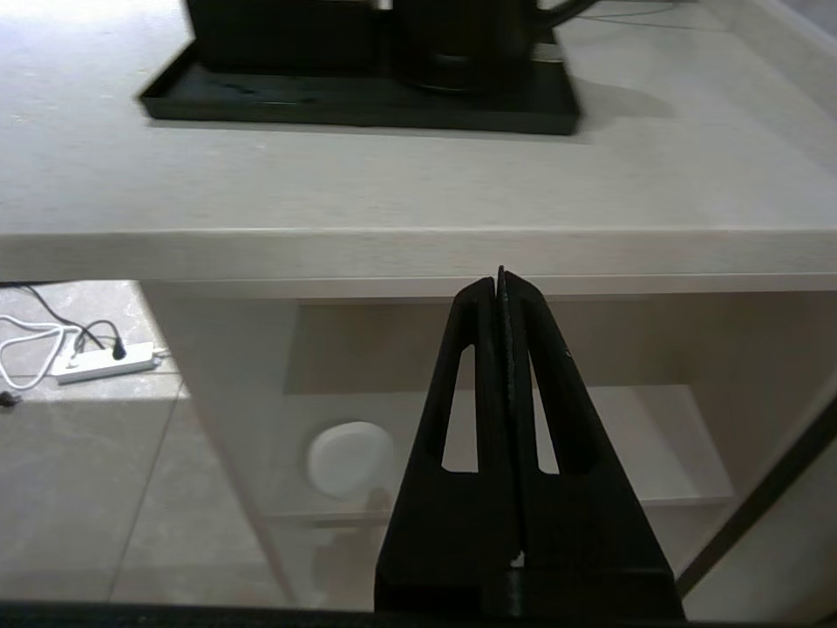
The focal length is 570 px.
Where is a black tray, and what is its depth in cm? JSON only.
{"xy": [191, 92], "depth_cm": 47.0}
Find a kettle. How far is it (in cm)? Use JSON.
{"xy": [462, 40], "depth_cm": 46.1}
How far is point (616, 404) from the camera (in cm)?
76.9
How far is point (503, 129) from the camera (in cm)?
44.3
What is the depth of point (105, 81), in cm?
47.5
